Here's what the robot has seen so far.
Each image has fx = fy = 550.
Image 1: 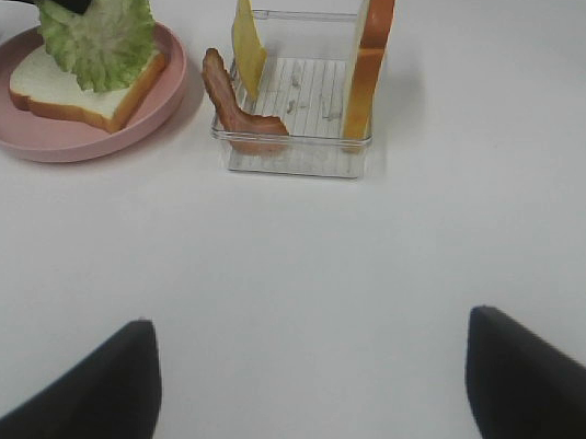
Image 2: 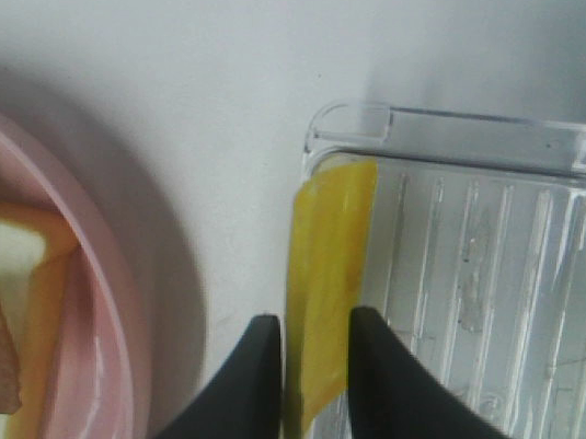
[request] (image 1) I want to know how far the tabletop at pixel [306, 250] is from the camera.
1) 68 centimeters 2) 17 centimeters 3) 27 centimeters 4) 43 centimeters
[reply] 4
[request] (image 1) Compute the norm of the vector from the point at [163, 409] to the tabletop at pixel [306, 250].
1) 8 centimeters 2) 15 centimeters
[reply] 2
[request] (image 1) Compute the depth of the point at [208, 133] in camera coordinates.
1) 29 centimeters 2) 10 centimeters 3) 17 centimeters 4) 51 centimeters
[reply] 4
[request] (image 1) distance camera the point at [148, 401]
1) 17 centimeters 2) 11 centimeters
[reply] 2
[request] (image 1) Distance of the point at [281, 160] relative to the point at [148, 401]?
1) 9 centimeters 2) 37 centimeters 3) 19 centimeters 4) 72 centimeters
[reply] 2
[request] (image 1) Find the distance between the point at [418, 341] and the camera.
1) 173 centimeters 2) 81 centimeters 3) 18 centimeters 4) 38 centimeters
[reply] 4
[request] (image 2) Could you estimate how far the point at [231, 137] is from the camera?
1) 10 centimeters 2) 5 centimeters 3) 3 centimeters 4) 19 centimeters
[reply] 4
